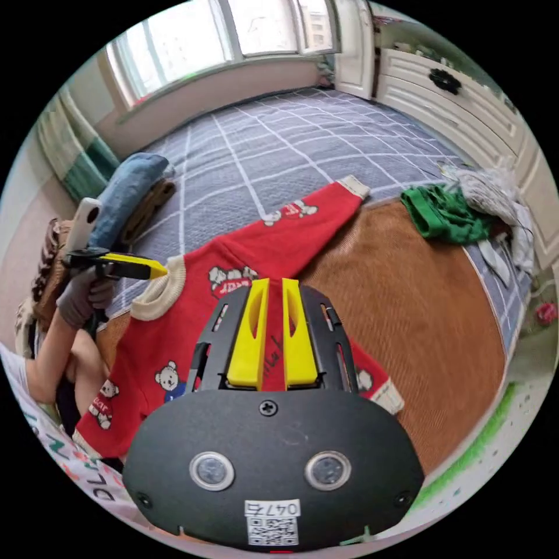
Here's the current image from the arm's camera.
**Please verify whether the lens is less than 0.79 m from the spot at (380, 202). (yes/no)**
Yes.

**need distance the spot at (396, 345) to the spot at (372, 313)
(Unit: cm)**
7.9

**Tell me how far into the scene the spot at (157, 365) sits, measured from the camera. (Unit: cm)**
25.3

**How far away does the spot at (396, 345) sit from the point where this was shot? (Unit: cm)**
24.9

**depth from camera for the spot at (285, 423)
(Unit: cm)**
4.2

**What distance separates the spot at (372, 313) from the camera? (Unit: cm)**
27.4

